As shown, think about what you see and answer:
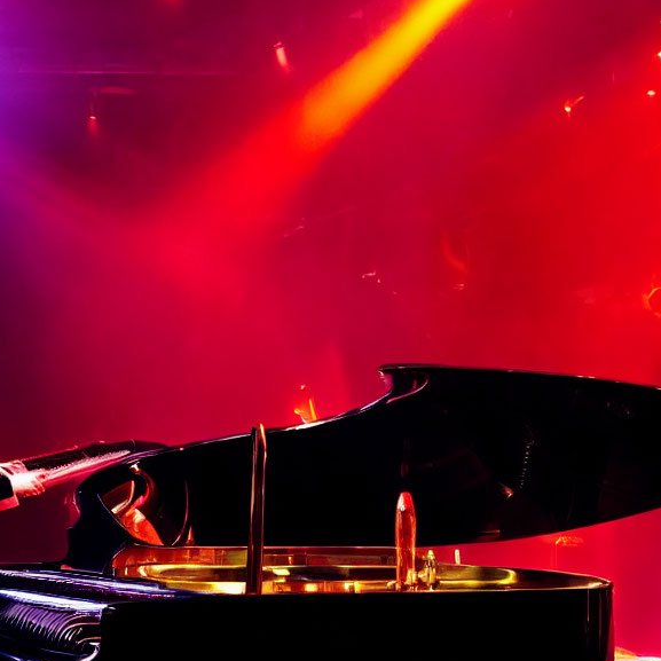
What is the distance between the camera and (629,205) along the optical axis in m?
7.84

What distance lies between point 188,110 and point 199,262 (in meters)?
1.15

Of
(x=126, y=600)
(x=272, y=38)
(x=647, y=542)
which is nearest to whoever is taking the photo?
(x=126, y=600)

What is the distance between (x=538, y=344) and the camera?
8.01m

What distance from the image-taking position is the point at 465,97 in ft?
23.3

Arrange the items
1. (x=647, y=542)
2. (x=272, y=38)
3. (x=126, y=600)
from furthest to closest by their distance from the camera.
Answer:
1. (x=647, y=542)
2. (x=272, y=38)
3. (x=126, y=600)

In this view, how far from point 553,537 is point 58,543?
142 inches

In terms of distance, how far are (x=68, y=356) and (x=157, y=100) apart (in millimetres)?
2000

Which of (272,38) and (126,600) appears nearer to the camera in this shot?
(126,600)

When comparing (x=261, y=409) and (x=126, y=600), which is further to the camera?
(x=261, y=409)

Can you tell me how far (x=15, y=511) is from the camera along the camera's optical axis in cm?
656

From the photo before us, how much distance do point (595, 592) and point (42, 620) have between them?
1.25 meters

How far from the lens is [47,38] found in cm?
632

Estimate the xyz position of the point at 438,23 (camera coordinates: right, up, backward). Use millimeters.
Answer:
(755, 2146, -6539)

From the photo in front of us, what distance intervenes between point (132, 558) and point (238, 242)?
182 inches

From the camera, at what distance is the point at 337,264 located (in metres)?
7.59

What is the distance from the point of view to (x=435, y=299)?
25.6 ft

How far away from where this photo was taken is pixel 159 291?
7.21 metres

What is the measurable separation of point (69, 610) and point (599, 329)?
22.2 feet

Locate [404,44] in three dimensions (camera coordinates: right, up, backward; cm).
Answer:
(54, 207, -678)

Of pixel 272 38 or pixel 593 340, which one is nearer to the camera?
pixel 272 38

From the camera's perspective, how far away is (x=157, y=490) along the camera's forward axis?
3.13m

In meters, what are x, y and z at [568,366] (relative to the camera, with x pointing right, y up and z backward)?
(2.08, -0.31, -8.02)
